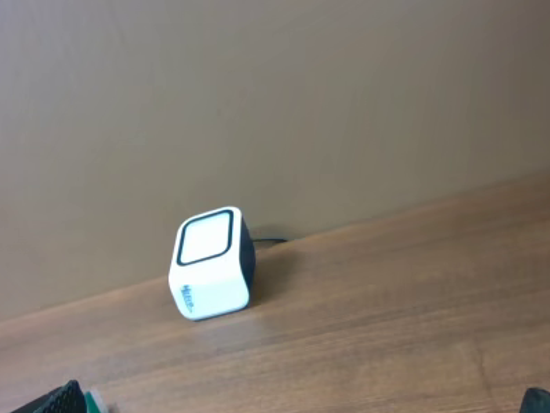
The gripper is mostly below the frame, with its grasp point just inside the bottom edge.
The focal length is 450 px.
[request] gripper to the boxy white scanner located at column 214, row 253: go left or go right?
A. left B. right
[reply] A. left
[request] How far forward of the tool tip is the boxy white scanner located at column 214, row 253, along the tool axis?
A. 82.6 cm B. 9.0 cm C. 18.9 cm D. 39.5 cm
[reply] D. 39.5 cm
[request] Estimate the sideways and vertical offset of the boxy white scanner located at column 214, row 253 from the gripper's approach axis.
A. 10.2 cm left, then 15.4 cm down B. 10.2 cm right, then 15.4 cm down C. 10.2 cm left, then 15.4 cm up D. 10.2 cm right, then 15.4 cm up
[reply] A. 10.2 cm left, then 15.4 cm down
